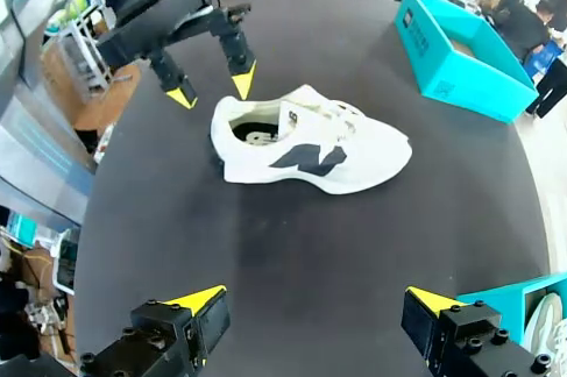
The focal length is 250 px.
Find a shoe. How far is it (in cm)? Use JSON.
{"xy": [312, 137], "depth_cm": 28.2}
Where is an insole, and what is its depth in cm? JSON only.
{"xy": [252, 132], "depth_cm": 33.2}
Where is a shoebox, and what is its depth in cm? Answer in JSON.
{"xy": [465, 66], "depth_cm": 36.4}
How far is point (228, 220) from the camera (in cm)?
32.9
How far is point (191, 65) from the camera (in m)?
0.431
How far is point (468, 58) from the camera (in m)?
0.343
